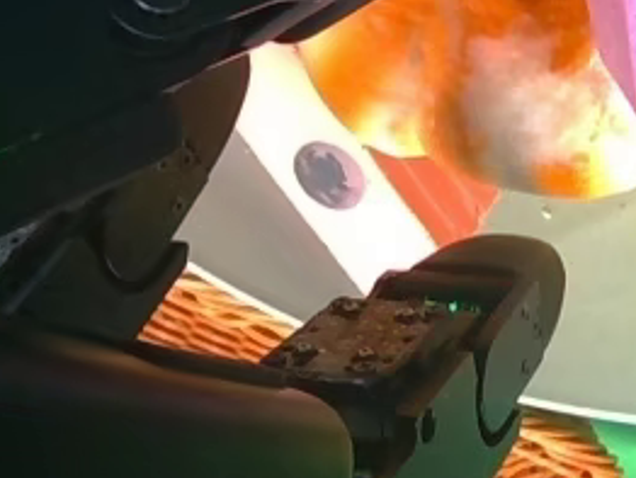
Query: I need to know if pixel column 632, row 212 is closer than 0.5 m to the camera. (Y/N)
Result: Y
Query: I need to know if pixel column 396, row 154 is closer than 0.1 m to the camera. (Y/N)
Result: N
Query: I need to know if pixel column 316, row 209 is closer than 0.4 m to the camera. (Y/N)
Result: Y
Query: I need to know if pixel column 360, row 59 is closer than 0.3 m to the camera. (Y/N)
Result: Y
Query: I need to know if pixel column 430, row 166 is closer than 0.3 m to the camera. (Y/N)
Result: Y
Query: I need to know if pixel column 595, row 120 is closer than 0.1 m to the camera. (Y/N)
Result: N
